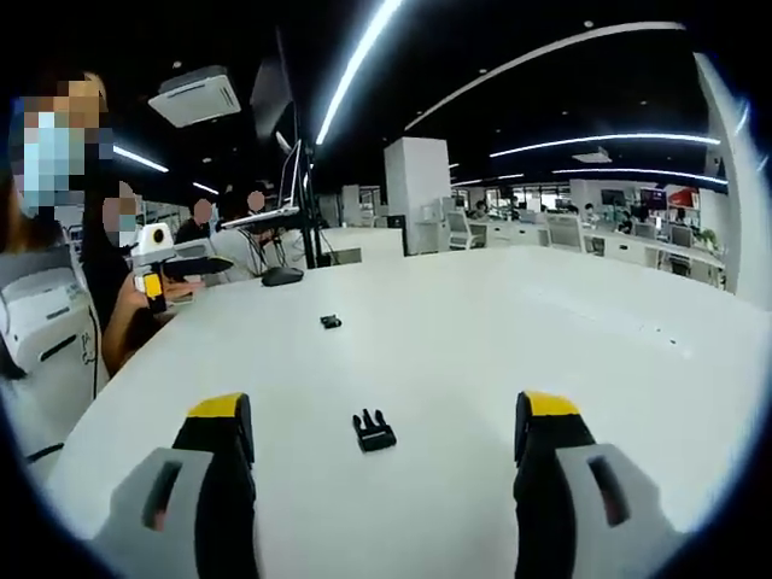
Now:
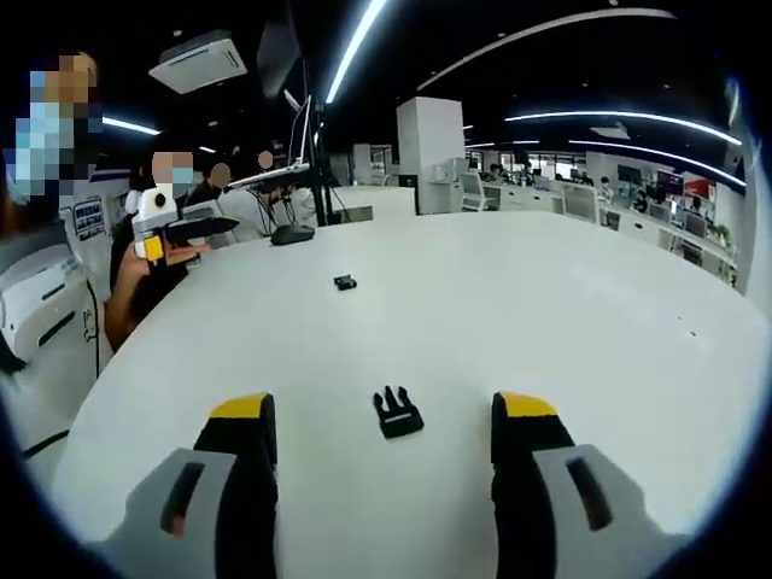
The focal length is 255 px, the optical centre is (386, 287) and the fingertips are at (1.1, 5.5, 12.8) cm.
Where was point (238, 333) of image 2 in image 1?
[230, 365]
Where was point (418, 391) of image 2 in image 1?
[394, 413]
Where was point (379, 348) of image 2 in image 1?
[361, 378]
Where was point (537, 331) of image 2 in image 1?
[514, 358]
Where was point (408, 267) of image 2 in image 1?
[392, 306]
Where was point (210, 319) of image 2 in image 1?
[204, 352]
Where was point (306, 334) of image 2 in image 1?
[295, 367]
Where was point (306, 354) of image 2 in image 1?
[295, 384]
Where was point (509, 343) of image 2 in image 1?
[487, 370]
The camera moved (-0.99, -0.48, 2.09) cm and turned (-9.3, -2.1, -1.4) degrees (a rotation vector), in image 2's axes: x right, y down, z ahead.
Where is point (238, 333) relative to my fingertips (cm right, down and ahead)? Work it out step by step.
Same point in image 1: (230, 365)
Lens distortion: too large to triangulate
Depth by eye ≈ 20.8 cm
Right of the camera ≈ -13.9 cm
Down from the camera ≈ 4.4 cm
Offset = (right, down, depth) − fingertips = (-13.9, 4.4, 20.8) − (1.1, 5.5, 12.8) = (-15.0, -1.1, 8.0) cm
Between the fingers? no
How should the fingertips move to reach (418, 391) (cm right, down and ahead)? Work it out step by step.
Same point in image 1: (394, 413)
Lens distortion: too large to triangulate
Depth by eye ≈ 14.3 cm
Right of the camera ≈ 1.9 cm
Down from the camera ≈ 6.2 cm
Offset = (right, down, depth) − fingertips = (1.9, 6.2, 14.3) − (1.1, 5.5, 12.8) = (0.8, 0.7, 1.5) cm
Between the fingers? no
